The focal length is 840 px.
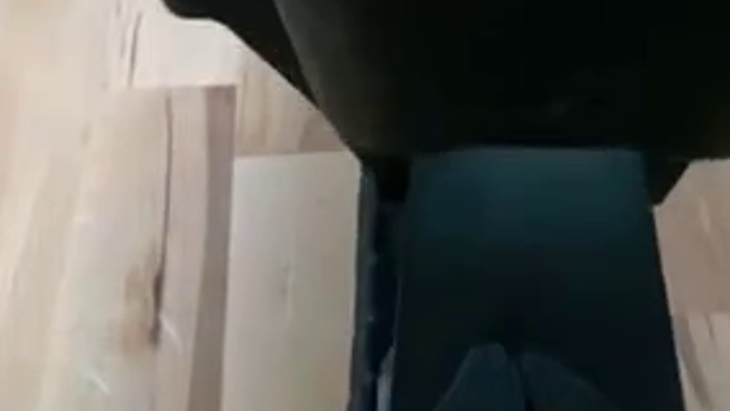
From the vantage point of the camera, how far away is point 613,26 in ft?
0.195

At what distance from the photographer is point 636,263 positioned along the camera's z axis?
0.149 m

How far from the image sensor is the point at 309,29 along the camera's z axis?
66 mm

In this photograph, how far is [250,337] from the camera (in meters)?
0.217

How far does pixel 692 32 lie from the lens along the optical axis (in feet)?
0.194

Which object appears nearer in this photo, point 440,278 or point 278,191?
point 440,278

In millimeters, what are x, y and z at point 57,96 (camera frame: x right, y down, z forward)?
(-96, -34, 275)

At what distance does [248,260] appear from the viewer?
0.233m

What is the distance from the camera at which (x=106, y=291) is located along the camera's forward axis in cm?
22.7

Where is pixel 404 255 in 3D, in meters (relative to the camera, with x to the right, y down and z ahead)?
(0.008, 0.009, 0.156)

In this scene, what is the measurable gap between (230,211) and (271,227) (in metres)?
0.013

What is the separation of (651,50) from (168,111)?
0.739ft

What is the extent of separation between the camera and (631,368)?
0.442 feet

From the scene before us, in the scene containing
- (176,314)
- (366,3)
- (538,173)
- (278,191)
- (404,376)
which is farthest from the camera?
(278,191)

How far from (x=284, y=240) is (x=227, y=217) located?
0.018 meters

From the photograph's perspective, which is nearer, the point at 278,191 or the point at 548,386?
the point at 548,386

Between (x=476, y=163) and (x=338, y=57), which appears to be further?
(x=476, y=163)

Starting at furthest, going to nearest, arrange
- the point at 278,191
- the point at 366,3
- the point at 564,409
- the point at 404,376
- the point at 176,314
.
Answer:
the point at 278,191
the point at 176,314
the point at 404,376
the point at 564,409
the point at 366,3

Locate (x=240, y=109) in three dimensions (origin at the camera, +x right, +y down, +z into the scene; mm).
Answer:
(-39, -30, 271)

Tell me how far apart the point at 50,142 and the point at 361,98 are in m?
0.213

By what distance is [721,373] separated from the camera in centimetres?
20.5

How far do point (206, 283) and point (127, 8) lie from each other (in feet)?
0.403

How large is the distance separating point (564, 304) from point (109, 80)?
0.614 ft
